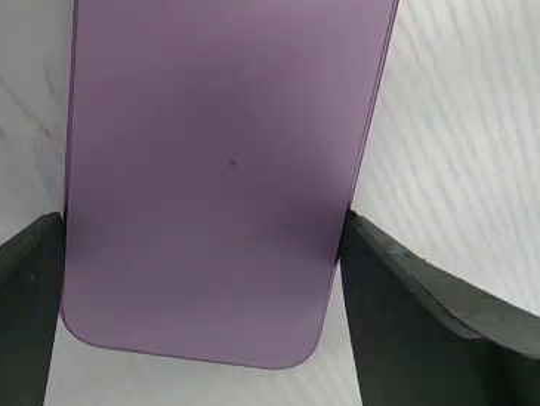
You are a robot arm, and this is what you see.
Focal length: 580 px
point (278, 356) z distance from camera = 161 mm.
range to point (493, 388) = 75 mm.
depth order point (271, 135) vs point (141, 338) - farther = Point (141, 338).
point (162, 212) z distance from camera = 139 mm.
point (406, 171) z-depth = 148 mm.
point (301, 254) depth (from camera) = 147 mm.
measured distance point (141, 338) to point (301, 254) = 49 mm.
